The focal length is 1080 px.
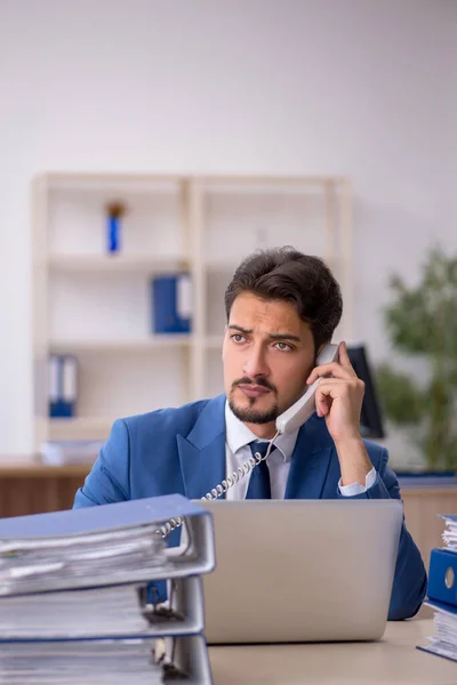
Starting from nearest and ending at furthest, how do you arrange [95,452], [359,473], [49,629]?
[49,629] → [359,473] → [95,452]

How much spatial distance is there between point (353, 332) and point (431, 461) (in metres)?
0.89

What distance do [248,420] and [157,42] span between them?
4.54 meters

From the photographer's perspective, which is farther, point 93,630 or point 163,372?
point 163,372

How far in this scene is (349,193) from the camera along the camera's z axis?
6023mm

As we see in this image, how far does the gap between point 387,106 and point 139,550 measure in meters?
5.59

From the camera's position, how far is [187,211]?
20.0 feet

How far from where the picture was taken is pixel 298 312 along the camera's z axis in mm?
2133

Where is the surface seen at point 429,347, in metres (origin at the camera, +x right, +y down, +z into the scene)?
(1.11, 0.03, 5.96)

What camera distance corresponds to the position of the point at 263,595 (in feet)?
4.78

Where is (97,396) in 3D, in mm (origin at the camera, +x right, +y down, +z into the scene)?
(-737, 306, 6082)

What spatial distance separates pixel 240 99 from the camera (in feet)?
20.6

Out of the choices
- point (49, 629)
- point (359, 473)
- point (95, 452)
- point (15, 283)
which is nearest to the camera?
point (49, 629)

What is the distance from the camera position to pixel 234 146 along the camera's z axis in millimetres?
6281

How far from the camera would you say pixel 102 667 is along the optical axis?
1.17m

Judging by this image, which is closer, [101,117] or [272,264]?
[272,264]

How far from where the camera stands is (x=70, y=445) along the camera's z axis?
4641 mm

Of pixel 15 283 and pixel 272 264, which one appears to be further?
pixel 15 283

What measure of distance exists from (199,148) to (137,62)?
0.60 metres

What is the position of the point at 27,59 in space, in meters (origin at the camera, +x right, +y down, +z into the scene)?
(-1.13, -1.59, 6.07)

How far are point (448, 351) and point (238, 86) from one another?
6.41 feet

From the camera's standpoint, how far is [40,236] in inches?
231

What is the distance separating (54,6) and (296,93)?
4.83 ft
